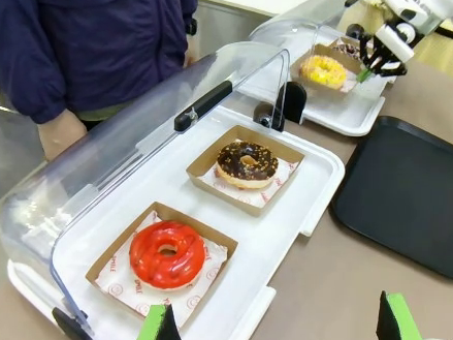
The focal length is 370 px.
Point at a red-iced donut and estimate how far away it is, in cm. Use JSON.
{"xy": [167, 251], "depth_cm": 44.5}
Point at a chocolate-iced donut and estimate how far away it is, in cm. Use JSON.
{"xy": [245, 163], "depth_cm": 56.0}
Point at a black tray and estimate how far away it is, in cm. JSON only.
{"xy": [410, 194], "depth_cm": 60.0}
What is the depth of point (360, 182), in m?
0.61
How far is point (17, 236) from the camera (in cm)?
29.2
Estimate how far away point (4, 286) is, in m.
0.41
